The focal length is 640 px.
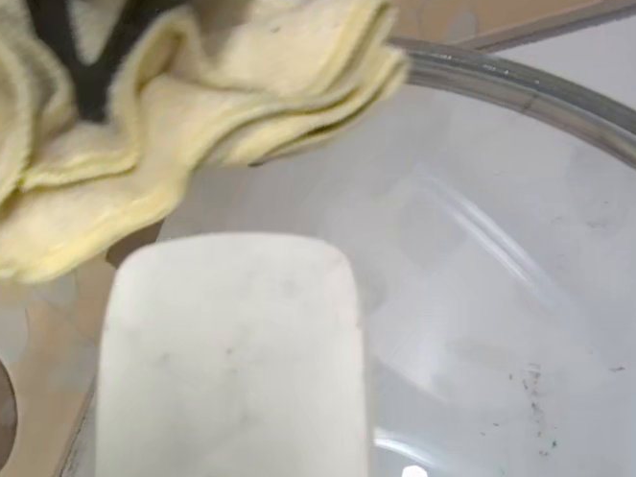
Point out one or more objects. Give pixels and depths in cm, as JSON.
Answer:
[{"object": "cloth", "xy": [208, 107], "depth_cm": 16.0}]

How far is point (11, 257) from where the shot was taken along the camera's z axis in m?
0.15

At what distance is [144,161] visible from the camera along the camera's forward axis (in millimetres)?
159

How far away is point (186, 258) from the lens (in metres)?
0.09

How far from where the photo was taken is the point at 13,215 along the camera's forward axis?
14.9 centimetres

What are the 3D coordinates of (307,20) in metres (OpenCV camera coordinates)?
(-0.004, -0.051, 0.179)

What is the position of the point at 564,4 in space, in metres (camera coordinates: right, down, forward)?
(0.208, -0.183, 0.636)

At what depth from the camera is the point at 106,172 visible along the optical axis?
156 mm

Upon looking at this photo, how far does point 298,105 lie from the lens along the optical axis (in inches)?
6.71

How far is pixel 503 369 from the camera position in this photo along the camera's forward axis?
16.00 inches

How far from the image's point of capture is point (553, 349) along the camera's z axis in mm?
399
